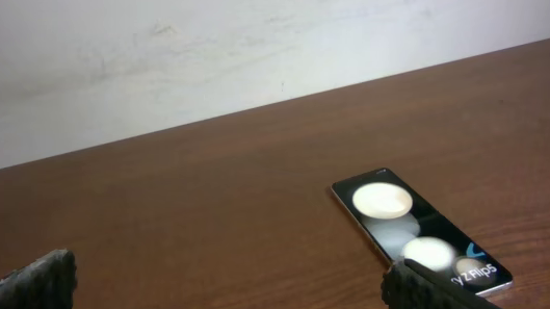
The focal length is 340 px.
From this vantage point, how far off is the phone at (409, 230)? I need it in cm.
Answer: 30.4 centimeters
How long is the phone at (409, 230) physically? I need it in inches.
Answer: 6.7 inches
